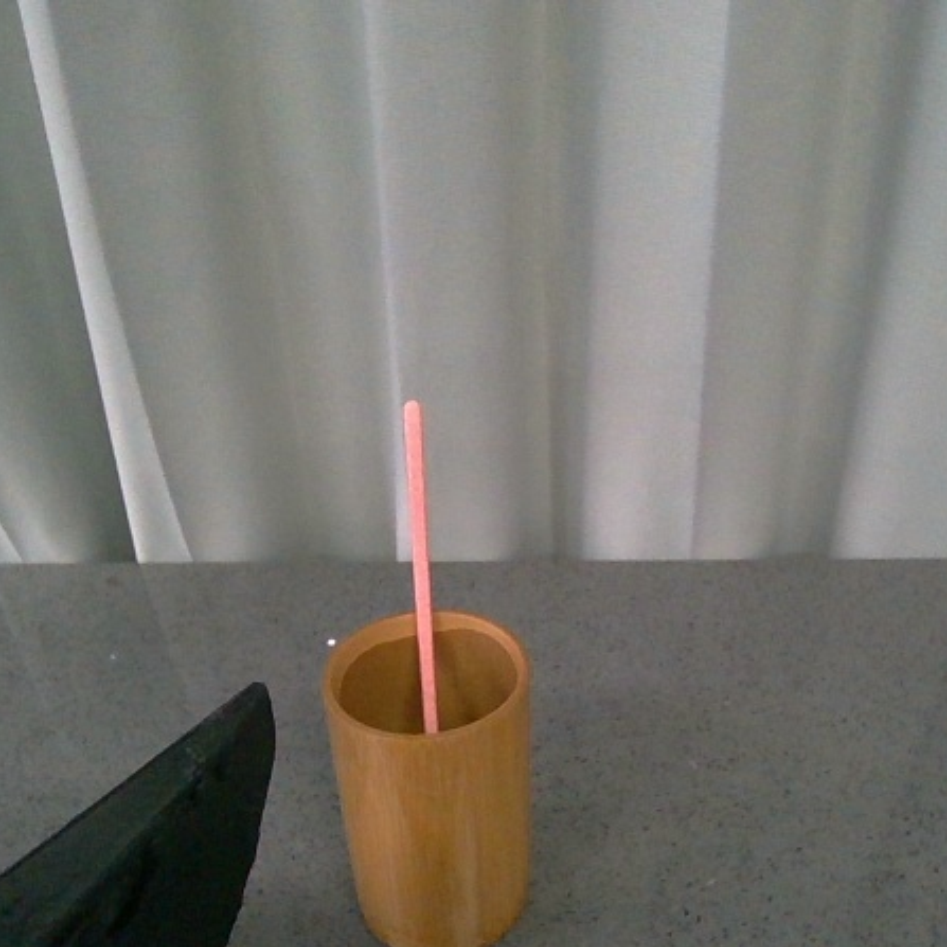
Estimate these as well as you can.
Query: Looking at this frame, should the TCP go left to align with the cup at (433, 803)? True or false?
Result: True.
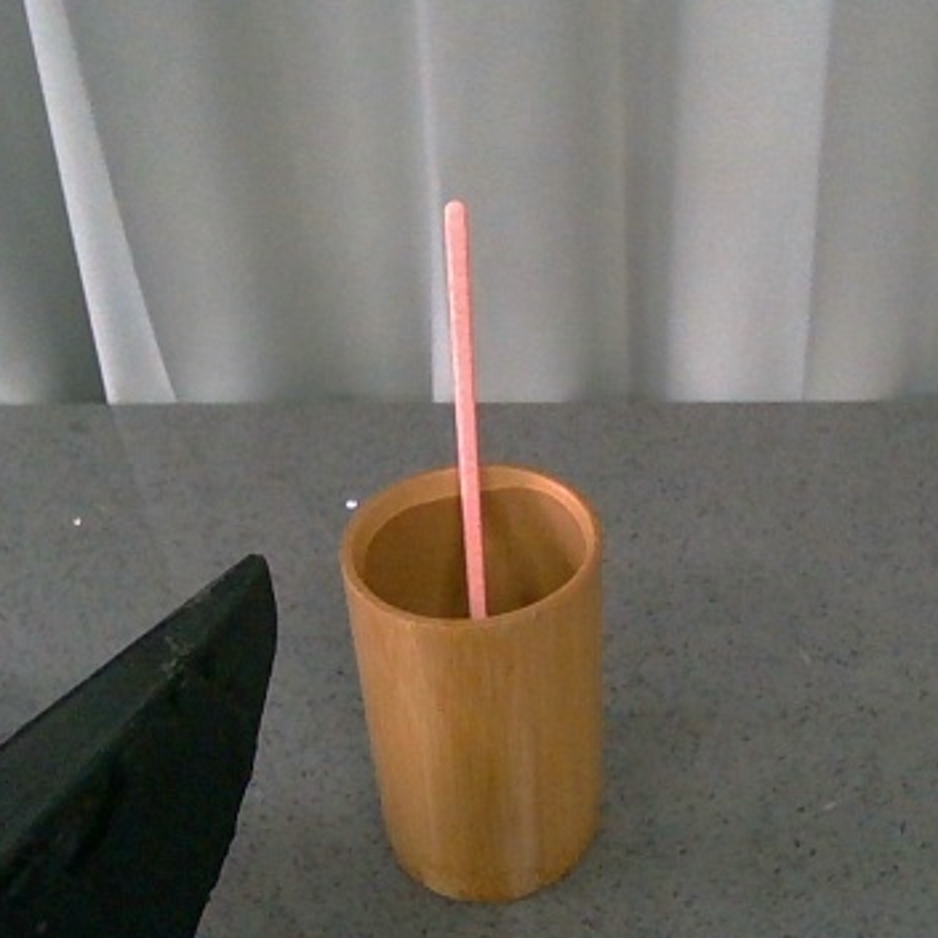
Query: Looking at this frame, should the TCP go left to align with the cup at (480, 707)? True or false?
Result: True.
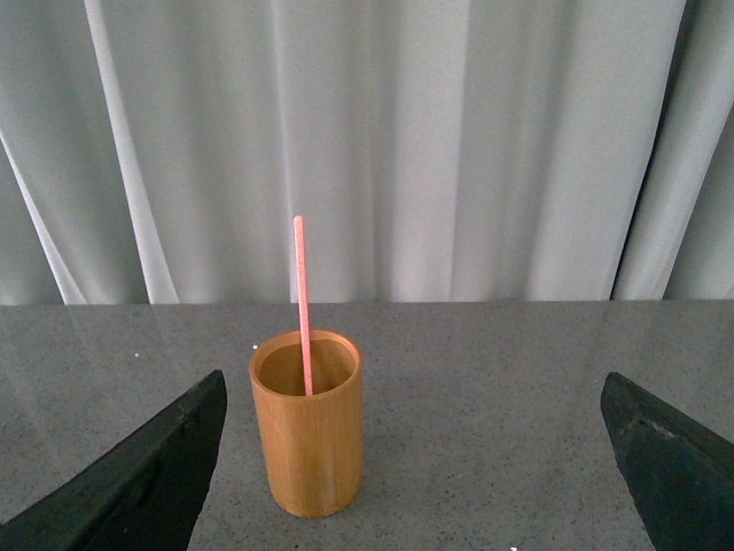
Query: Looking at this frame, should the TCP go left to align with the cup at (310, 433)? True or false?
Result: True.
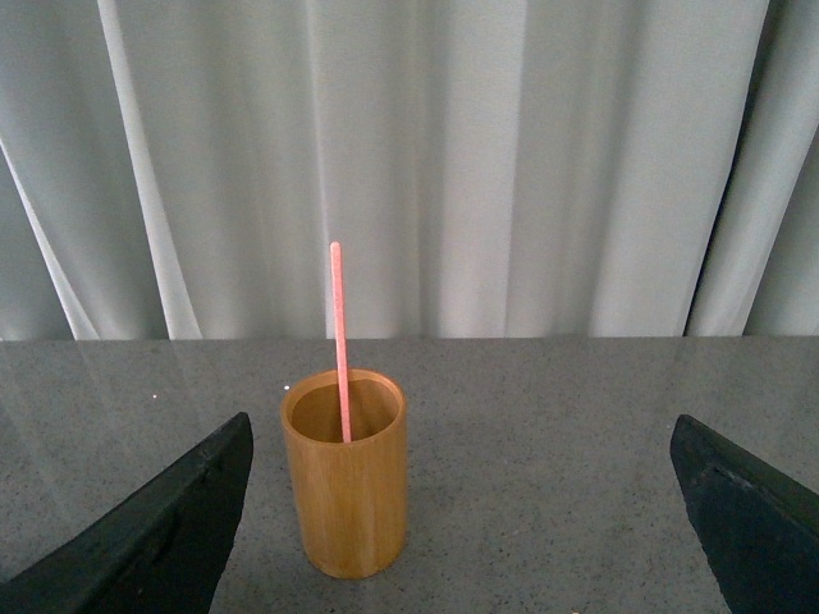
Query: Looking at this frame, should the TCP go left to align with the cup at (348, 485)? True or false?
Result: True.
